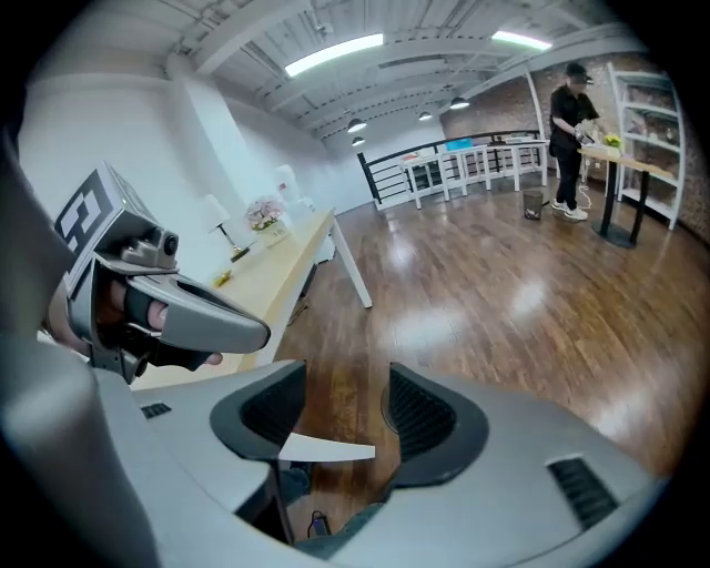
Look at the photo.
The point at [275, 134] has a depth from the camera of 254.4 cm.
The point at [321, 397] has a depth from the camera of 81.9 cm.
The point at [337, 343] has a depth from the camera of 109.2 cm.
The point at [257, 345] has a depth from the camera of 11.6 cm.
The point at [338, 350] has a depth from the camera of 104.1 cm.
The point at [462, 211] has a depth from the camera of 186.9 cm.
